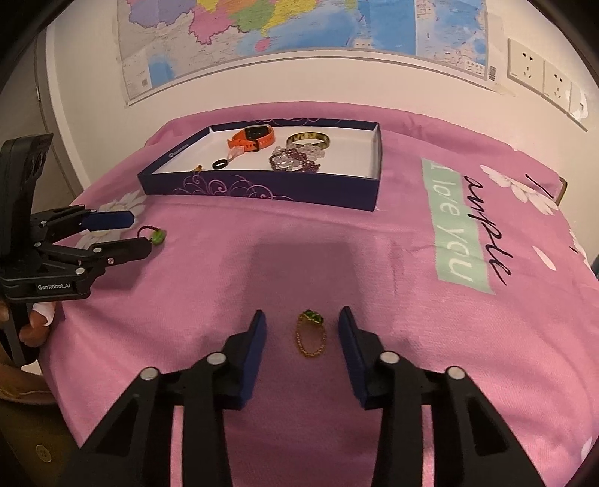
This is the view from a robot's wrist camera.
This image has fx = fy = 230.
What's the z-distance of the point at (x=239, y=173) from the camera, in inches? 7.8in
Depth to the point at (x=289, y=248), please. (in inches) 6.6in
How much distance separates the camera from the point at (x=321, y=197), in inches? 7.8in
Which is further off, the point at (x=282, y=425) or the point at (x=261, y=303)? the point at (x=261, y=303)
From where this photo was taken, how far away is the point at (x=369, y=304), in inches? 5.2in
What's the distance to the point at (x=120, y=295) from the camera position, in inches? 5.8in
